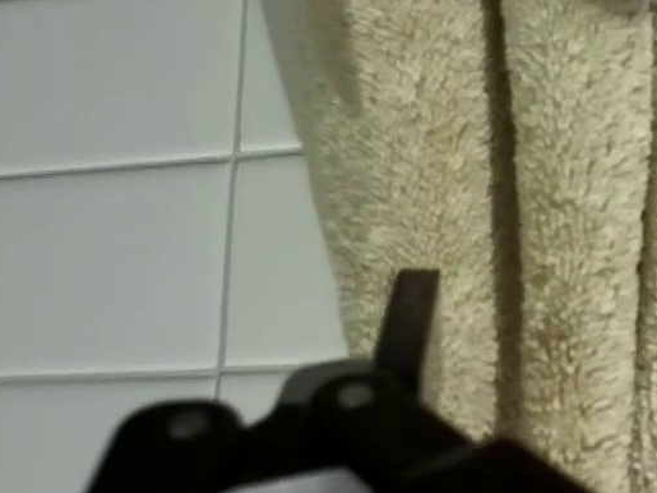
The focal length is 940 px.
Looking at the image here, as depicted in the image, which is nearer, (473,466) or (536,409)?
(473,466)

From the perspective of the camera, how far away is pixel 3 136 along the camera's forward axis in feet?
1.208

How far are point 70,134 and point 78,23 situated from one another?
1.69 inches

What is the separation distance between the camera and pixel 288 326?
313 millimetres

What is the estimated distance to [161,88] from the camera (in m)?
0.348

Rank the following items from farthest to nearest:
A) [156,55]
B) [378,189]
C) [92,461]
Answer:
1. [156,55]
2. [92,461]
3. [378,189]

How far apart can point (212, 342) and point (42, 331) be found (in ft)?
0.206

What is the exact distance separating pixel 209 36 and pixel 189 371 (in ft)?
0.385

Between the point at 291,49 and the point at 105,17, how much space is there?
7.5 cm

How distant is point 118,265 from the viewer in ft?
1.116

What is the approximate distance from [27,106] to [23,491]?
0.441ft

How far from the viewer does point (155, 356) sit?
1.077 feet

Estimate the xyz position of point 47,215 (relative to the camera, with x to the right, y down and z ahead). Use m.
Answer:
(-0.095, -0.011, 0.355)

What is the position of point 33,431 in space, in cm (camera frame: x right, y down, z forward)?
(-9.5, 6.1, 33.9)

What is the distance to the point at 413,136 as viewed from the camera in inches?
7.53

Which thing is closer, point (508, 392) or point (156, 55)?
point (508, 392)

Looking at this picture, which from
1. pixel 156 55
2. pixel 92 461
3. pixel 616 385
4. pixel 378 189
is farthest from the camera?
pixel 156 55

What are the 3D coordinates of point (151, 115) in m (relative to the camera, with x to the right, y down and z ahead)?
(-0.060, -0.046, 0.348)

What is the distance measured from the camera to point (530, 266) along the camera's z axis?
7.06 inches

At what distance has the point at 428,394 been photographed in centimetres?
13.5

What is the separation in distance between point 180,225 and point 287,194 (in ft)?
0.128

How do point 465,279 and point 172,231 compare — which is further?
point 172,231

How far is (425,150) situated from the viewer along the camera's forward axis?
0.624 ft
